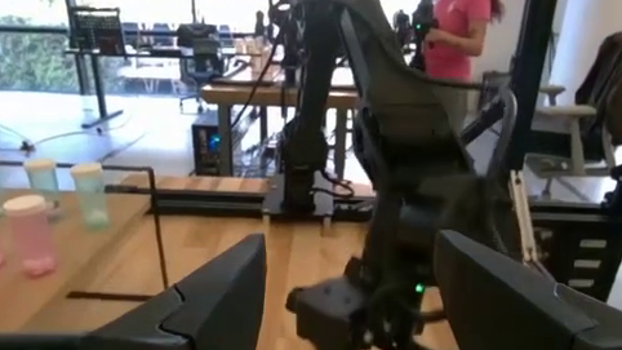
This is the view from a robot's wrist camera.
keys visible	0
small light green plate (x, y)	small light green plate not found
